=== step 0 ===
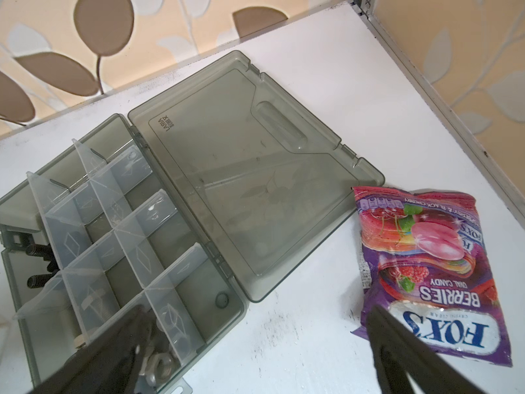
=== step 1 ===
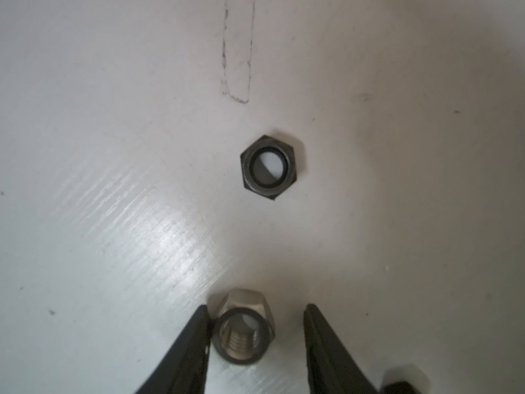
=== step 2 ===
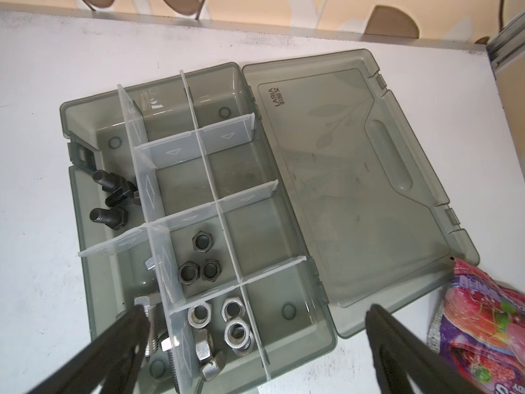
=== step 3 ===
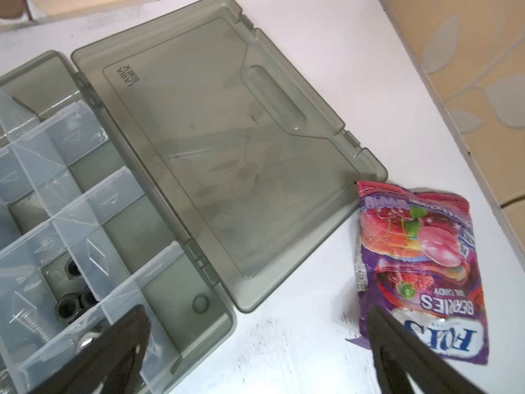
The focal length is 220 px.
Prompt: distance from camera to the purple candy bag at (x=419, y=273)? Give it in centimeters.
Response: About 19.1cm from the camera.

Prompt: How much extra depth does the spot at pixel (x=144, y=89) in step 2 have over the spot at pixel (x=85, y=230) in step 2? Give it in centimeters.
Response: By about 3.9cm.

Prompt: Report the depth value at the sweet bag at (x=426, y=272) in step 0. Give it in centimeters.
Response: 19.7cm.

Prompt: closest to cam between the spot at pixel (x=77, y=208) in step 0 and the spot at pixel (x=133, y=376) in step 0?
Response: That would be the spot at pixel (x=133, y=376) in step 0.

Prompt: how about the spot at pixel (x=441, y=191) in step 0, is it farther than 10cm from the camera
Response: yep

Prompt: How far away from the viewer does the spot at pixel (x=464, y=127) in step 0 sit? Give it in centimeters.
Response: About 33.7cm.

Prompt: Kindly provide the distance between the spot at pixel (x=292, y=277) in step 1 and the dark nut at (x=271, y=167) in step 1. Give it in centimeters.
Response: Roughly 4.6cm in a straight line.

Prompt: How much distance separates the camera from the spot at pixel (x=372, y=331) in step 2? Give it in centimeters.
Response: 9.2cm or so.

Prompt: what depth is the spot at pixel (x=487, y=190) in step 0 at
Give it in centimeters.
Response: 25.6cm.

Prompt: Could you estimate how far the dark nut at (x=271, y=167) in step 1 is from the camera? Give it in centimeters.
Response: The depth is 9.3cm.

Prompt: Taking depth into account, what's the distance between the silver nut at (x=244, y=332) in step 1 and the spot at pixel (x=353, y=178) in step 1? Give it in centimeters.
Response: About 7.7cm, straight-line.

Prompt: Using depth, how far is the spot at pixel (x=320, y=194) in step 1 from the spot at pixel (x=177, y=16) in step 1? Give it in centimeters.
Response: Best guess: 9.1cm.

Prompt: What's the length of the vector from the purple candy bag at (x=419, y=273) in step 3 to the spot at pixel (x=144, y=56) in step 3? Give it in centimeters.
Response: About 35.1cm.

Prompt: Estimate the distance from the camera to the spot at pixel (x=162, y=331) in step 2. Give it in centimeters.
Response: Its depth is about 22.4cm.

